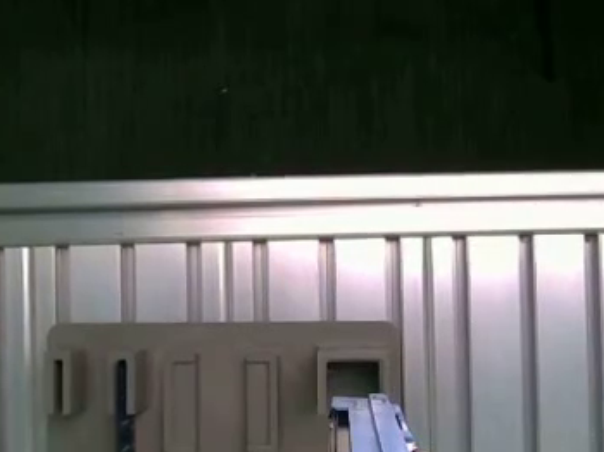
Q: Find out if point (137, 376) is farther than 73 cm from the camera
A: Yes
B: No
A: B
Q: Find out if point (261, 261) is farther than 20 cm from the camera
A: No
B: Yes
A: B
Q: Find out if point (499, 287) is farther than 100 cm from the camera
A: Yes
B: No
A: B
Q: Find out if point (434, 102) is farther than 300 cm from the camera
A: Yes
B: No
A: B
